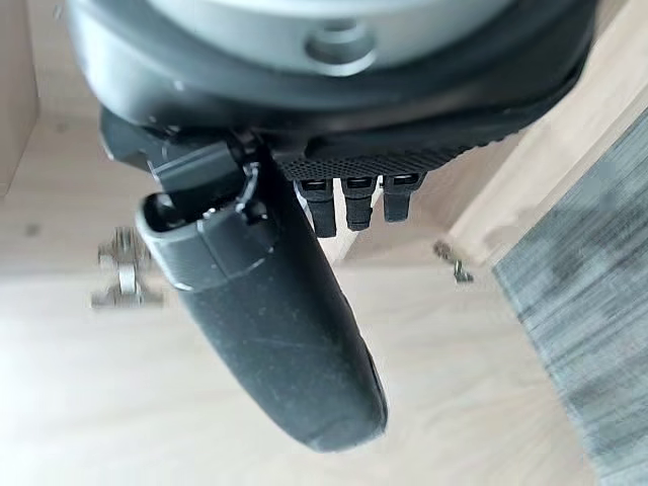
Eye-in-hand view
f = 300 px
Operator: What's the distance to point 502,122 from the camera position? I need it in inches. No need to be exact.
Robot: 2
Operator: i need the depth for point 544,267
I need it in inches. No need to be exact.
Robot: 24
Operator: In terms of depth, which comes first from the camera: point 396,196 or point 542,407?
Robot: point 396,196
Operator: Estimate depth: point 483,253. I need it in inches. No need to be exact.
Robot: 24
